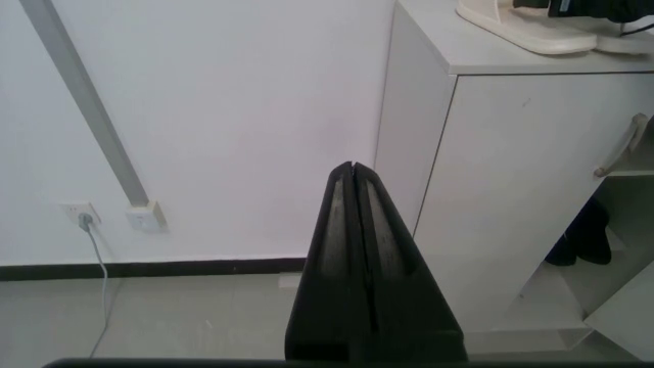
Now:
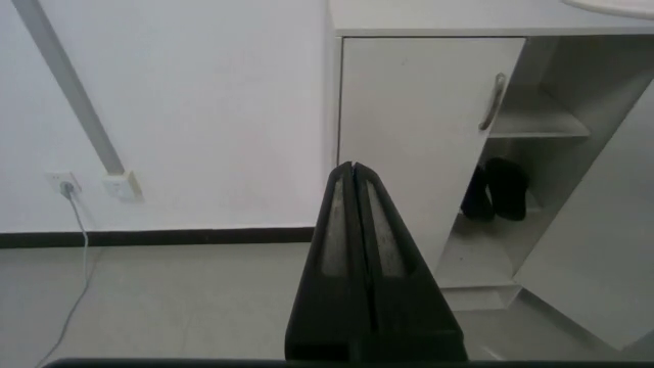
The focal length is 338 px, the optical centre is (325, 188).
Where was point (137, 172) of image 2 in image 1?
[162, 202]
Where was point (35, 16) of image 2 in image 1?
[55, 38]
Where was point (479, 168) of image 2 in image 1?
hidden
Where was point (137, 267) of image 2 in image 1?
[160, 301]
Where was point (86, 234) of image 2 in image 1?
[104, 266]
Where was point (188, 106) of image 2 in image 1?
[223, 134]
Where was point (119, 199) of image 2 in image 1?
[141, 231]
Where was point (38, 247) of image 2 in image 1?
[53, 279]
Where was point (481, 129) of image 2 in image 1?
[598, 176]
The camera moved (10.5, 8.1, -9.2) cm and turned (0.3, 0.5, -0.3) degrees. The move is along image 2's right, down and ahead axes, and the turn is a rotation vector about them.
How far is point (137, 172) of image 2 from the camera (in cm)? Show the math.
Same point in image 1: (162, 202)
Lens distortion: small
Without the rotation = (162, 202) rotated by (-0.3, -0.5, 0.3) degrees = (158, 203)
Shift in y = 203 − 172 = 31 px
Pixels from centre = 203 − 188 = 15 px
Depth = (focal length × move down − pixels from centre × move ahead) ÷ shift = (338 × 8.1 − 15 × (-9.2)) ÷ 31 = (2737.8 − (-138)) ÷ 31 = 2875.8 ÷ 31 = 92.8 cm
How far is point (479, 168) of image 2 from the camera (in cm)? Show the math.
Same point in image 1: hidden, so can't triangulate
Estimated depth ≈ 84.0 cm
